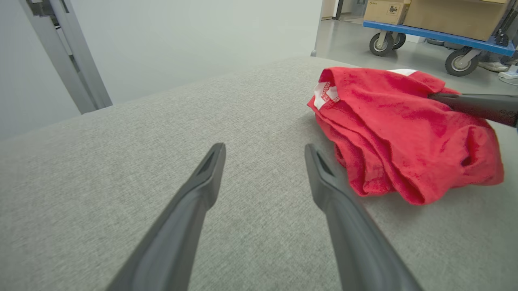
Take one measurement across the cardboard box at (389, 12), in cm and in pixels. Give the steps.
Actual size ≈ 30.5 cm
Edges: (365, 12), (406, 12)
Size in the image = 406 - 365 = 41 px
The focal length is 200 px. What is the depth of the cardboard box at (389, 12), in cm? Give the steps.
Depth = focal length · actual size / size in the image = 200 · 30.5 / 41 = 148.8 cm
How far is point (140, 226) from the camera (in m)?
0.131
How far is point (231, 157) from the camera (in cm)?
18.6
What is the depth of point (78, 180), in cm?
15.9
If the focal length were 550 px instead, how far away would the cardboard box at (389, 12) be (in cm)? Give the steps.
Depth = focal length · actual size / size in the image = 550 · 30.5 / 41 = 409.1 cm
